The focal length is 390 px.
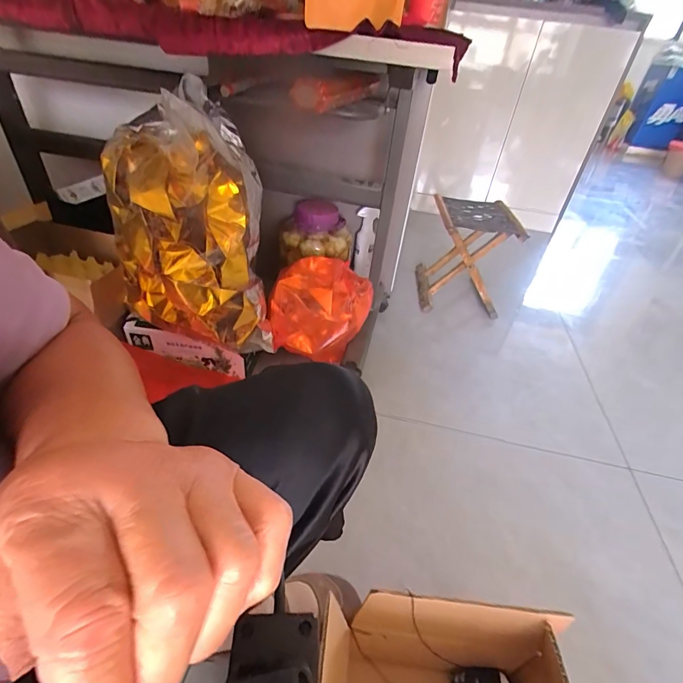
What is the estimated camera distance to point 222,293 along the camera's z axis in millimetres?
772

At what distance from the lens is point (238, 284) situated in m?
0.802

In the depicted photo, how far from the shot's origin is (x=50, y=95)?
1.129 metres

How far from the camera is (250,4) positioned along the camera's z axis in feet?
1.722

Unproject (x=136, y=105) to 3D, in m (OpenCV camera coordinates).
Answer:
(-0.595, -0.684, 1.123)

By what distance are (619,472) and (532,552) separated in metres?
0.303

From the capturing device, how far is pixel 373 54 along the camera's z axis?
19.68 inches

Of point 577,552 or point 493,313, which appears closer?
point 577,552

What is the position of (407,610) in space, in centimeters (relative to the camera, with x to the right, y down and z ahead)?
(7.3, 29.9, 43.0)

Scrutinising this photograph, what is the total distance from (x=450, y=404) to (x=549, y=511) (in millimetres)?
325

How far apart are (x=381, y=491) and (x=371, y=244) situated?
71.8 cm

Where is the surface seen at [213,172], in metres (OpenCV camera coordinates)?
(-0.238, -0.315, 0.722)

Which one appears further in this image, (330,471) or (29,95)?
(29,95)

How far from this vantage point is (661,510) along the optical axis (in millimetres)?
826

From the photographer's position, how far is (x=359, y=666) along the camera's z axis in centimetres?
55.9

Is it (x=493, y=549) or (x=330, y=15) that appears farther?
(x=493, y=549)

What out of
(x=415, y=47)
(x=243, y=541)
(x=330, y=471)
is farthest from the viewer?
(x=415, y=47)

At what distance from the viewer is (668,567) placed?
723 mm

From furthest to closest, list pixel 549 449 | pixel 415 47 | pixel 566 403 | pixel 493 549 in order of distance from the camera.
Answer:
1. pixel 566 403
2. pixel 549 449
3. pixel 493 549
4. pixel 415 47

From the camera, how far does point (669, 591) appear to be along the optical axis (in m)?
0.697

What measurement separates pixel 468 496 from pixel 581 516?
227mm

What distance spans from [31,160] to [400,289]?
1.194 metres

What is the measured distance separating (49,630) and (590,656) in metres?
0.814
